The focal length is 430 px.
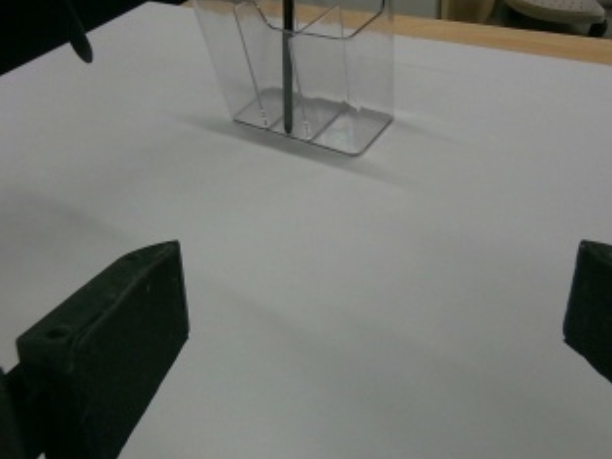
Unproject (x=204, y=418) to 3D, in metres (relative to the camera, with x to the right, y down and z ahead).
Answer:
(-0.045, 0.085, 0.194)

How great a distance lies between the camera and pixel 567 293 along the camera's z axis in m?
0.204

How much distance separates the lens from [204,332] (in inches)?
8.86

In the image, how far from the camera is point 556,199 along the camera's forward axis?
24.7 cm

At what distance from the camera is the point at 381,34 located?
26.6 centimetres

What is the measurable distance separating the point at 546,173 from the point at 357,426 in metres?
0.196

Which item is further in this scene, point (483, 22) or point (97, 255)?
point (483, 22)

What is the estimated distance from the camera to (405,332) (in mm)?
205

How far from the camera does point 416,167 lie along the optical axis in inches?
11.28

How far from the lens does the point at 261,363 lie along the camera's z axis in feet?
0.680

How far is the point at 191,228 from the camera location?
0.281m

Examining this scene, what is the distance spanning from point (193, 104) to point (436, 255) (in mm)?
268

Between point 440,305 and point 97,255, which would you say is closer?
point 440,305

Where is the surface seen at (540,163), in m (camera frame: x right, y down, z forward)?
(0.154, -0.043, 0.269)

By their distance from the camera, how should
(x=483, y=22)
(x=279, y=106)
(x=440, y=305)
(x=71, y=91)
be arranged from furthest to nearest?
(x=483, y=22), (x=71, y=91), (x=279, y=106), (x=440, y=305)

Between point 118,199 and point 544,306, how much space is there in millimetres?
282

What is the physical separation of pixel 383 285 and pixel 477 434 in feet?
0.275

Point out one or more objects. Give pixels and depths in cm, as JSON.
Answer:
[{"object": "holder", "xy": [359, 63], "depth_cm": 25.9}]
